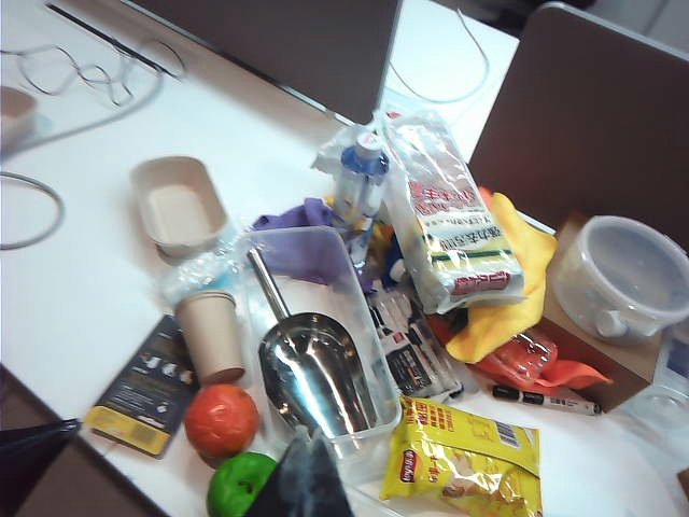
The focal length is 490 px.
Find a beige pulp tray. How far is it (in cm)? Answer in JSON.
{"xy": [183, 212], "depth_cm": 76.8}
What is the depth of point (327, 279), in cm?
71.5
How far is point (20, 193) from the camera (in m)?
0.740
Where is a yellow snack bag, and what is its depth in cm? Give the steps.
Location: (467, 460)
Edges: (391, 446), (538, 475)
Size in pixels = √((538 − 391)² + (475 − 446)²) = 150 px
Physical size ≈ 17.1 cm
Distance = focal length × physical size / size in pixels = 490 × 17.1 / 150 = 55.9 cm
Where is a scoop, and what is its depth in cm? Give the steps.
Location: (314, 381)
Edges: (259, 353), (343, 328)
Size in pixels = √((343 − 259)² + (353 − 328)²) = 88 px
Physical size ≈ 10.6 cm
Distance = focal length × physical size / size in pixels = 490 × 10.6 / 88 = 59.0 cm
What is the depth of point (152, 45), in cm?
106.8
